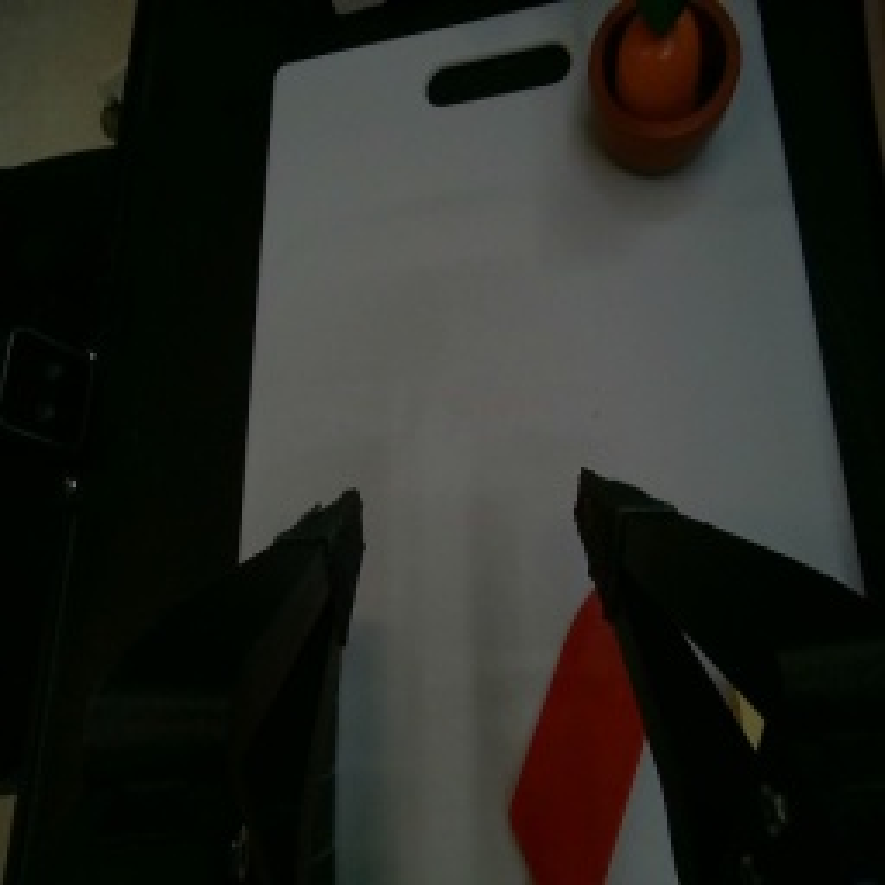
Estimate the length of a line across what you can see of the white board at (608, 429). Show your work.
Actual size ≈ 28.6 cm
Edge pixels: (247, 496), (825, 390)
Size in pixels = sqrt((825 - 247)^2 + (496 - 390)^2) = 588 px
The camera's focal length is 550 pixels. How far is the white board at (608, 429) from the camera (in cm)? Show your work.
Distance from the camera = focal length * actual size / size in pixels = 550 * 28.6 / 588 = 26.8 cm
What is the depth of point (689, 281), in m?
0.270
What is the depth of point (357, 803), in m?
0.242
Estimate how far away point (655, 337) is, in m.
0.266
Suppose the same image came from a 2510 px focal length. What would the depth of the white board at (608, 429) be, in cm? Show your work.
Distance from the camera = focal length * actual size / size in pixels = 2510 * 28.6 / 588 = 122.1 cm
